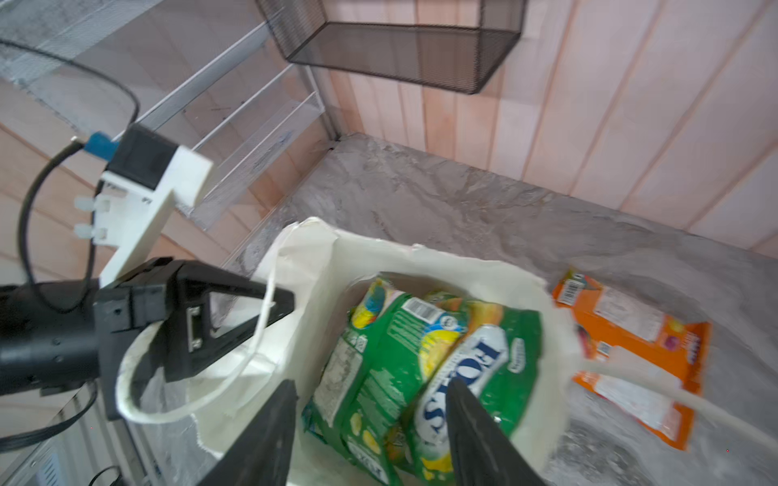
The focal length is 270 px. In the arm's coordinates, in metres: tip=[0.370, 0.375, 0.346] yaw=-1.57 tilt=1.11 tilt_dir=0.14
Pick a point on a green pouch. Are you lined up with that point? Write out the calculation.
Green pouch: pixel (420, 378)
Going straight down, the gripper lands at: (420, 422)
Offset right in the picture ≈ 0.003 m
Offset up in the picture ≈ 0.026 m
Picture right, in the arm's axes = (cos(yaw), sin(yaw)) = (cos(-1.57), sin(-1.57)) = (0.001, -1.000)
Picture up, in the arm's axes = (-sin(yaw), cos(yaw)) = (1.000, 0.001)
Move = offset right × picture right + offset up × picture up = 0.003 × (0.001, -1.000) + 0.026 × (1.000, 0.001) = (0.026, -0.003) m
New position = tip + move = (0.370, 0.375) + (0.026, -0.003) = (0.396, 0.372) m
Distance to move = √(0.026² + (-0.003)²) = 0.026 m
Lined up (within 0.02 m)? 0.026 ≥ 0.02, so no
